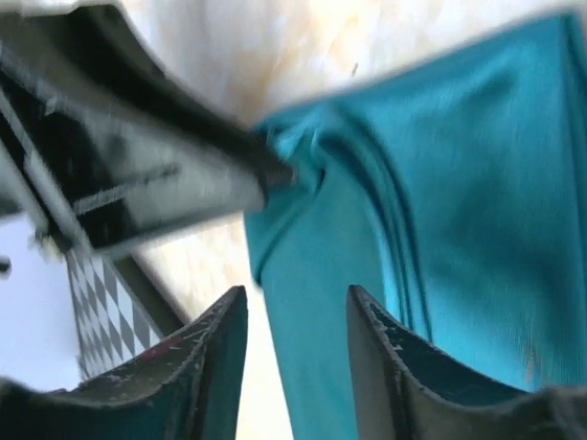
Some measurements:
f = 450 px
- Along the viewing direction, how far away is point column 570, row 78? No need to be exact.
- 10 cm.
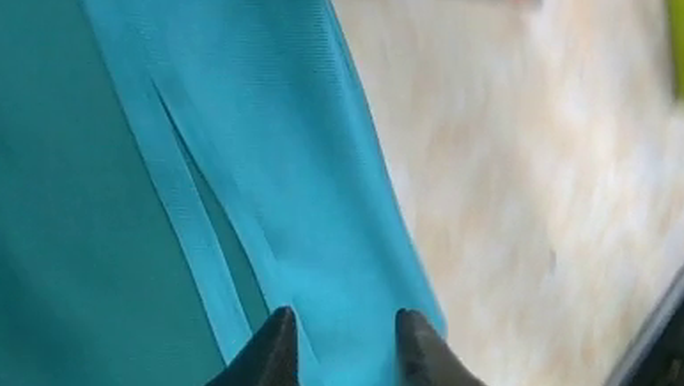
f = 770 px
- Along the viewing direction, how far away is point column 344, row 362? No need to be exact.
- 28 cm.
